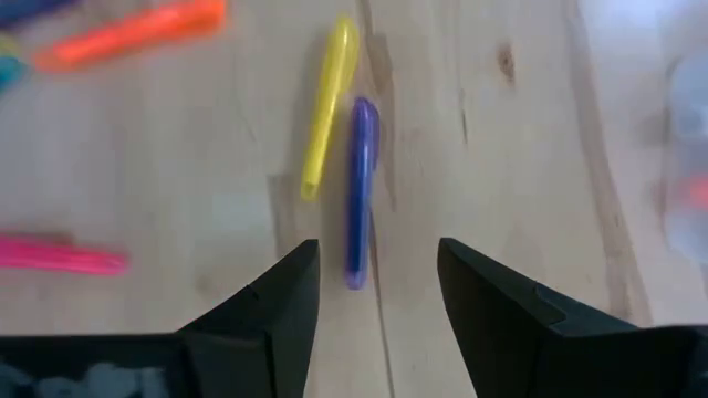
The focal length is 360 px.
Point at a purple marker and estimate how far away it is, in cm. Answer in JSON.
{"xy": [360, 188], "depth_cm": 16.7}
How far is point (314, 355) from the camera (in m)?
0.166
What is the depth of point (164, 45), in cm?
16.6
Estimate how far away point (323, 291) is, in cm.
16.8
